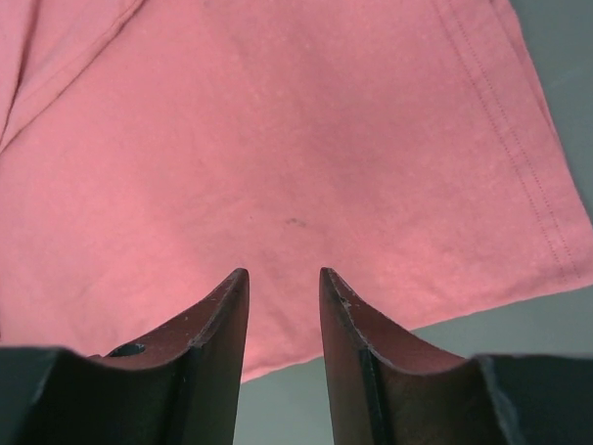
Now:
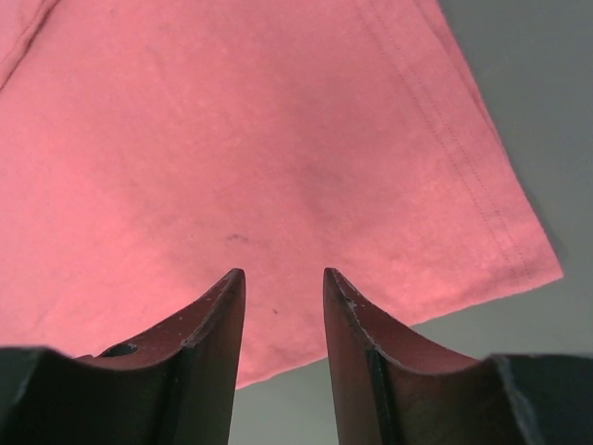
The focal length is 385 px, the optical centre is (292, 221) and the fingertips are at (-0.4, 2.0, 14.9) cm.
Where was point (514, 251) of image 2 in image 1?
[564, 252]
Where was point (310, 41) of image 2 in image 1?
[391, 43]
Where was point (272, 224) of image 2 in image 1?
[331, 211]
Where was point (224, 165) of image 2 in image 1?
[292, 152]
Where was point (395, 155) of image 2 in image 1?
[459, 154]
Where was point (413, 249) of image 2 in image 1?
[466, 244]
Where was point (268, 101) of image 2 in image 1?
[343, 95]
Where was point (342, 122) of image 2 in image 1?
[411, 120]
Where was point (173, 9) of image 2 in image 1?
[264, 5]
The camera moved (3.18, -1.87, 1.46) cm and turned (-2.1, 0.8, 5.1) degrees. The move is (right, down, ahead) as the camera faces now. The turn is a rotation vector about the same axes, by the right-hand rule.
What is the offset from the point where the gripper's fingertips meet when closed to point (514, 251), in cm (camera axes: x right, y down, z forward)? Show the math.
Match in image 1: (564, 252)
Lens distortion: small
With the camera's turn undone = (564, 252) rotated by (2.1, -0.8, -5.1) degrees = (557, 214)
Shift in x = 557 − 514 = 43 px
Pixels from centre = 557 − 292 = 265 px
Depth = (focal length × move right − pixels from centre × move ahead) ÷ shift = (385 × 3.18 − 265 × 1.46) ÷ 43 = (1224.3 − 386.9) ÷ 43 = 837.4 ÷ 43 = 19.5 cm
Right of the camera = (x − centre x) × depth ÷ focal length = (514 − 292) × 19.5 ÷ 385 = 11.2 cm
Down from the camera = (y − centre y) × depth ÷ focal length = (251 − 221) × 19.5 ÷ 385 = 1.5 cm
From the fingertips = (right, down, depth) − fingertips = (11.2, 1.5, 19.5) − (-0.4, 2.0, 14.9) = (11.6, -0.5, 4.6) cm
Would closing now pinch that exact spot? no
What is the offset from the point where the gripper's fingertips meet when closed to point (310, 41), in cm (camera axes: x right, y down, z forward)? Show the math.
Match in image 1: (391, 43)
Lens distortion: small
With the camera's turn undone = (391, 43) rotated by (2.1, -0.8, -5.1) degrees = (370, 18)
Shift in x = 370 − 310 = 60 px
Pixels from centre = 370 − 292 = 78 px
Depth = (focal length × move right − pixels from centre × move ahead) ÷ shift = (385 × 3.18 − 78 × 1.46) ÷ 60 = (1224.3 − 113.88) ÷ 60 = 1110.42 ÷ 60 = 18.5 cm
Right of the camera = (x − centre x) × depth ÷ focal length = (310 − 292) × 18.5 ÷ 385 = 0.9 cm
Down from the camera = (y − centre y) × depth ÷ focal length = (41 − 221) × 18.5 ÷ 385 = -8.6 cm
From the fingertips = (right, down, depth) − fingertips = (0.9, -8.6, 18.5) − (-0.4, 2.0, 14.9) = (1.3, -10.6, 3.6) cm
Would closing now pinch that exact spot? no
